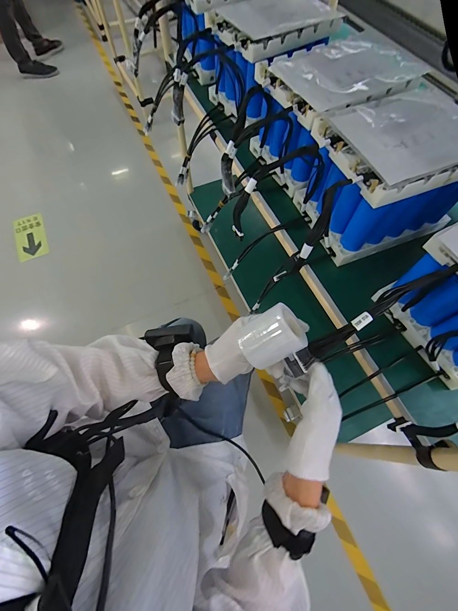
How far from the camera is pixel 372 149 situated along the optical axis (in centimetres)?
38.9

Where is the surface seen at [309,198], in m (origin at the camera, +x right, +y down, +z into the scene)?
(0.146, -0.196, 0.501)

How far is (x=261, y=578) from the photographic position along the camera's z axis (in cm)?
28.9

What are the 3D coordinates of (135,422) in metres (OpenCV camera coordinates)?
(-0.125, 0.155, 0.366)

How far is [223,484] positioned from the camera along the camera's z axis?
1.592ft

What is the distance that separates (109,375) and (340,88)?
1.896 feet

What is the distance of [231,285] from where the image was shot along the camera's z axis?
1.258m

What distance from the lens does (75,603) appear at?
0.196 meters

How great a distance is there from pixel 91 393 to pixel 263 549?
27.1 cm

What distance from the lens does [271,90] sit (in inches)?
18.95

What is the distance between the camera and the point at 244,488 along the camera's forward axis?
53.2cm

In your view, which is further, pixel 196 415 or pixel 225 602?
pixel 196 415

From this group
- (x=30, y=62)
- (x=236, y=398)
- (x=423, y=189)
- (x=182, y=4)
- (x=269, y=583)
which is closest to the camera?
(x=269, y=583)

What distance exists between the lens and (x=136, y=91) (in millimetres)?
1833

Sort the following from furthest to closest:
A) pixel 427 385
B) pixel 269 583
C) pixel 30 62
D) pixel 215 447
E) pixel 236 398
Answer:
pixel 30 62 → pixel 236 398 → pixel 215 447 → pixel 427 385 → pixel 269 583

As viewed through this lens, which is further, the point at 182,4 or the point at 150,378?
the point at 182,4

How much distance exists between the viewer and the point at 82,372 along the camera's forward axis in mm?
366

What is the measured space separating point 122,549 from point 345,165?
52.5 centimetres

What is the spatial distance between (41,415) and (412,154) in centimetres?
56.7

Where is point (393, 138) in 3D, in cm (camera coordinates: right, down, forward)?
(23.6, -23.9, 39.5)

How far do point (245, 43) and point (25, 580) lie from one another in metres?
0.787

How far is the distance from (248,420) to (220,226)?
0.763 metres

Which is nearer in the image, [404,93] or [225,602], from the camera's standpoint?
[225,602]
